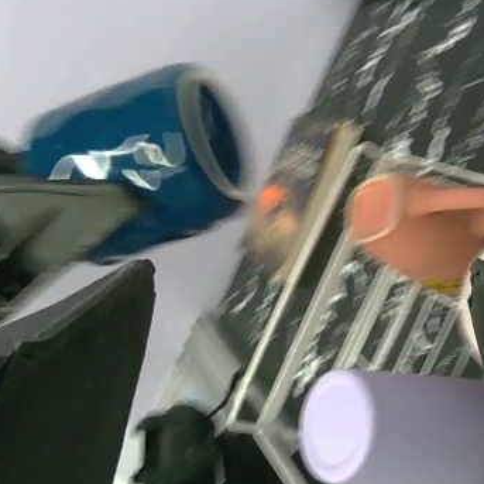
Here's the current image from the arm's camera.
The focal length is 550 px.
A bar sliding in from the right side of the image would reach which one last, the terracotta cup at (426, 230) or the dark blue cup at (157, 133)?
the dark blue cup

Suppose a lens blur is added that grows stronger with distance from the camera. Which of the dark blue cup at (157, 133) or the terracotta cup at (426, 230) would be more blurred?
the terracotta cup

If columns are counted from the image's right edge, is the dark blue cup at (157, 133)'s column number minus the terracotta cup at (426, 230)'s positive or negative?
positive

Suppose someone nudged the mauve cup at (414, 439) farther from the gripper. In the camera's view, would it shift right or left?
right

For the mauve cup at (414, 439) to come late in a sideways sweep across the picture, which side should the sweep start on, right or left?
left

